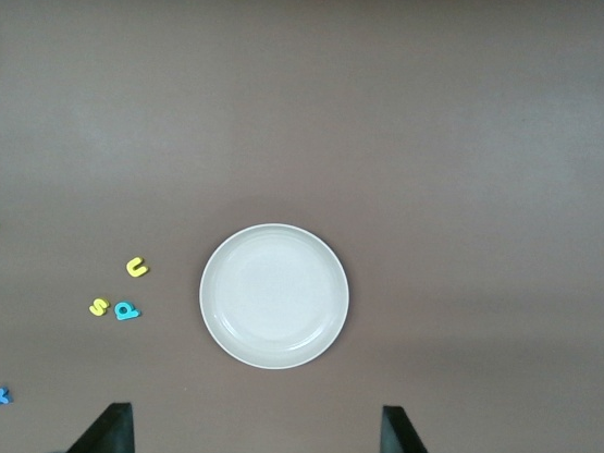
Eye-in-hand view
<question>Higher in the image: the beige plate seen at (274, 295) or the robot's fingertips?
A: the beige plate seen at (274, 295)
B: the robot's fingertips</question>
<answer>A: the beige plate seen at (274, 295)</answer>
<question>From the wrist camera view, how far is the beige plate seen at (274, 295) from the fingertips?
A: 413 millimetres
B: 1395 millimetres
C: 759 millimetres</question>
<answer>A: 413 millimetres</answer>
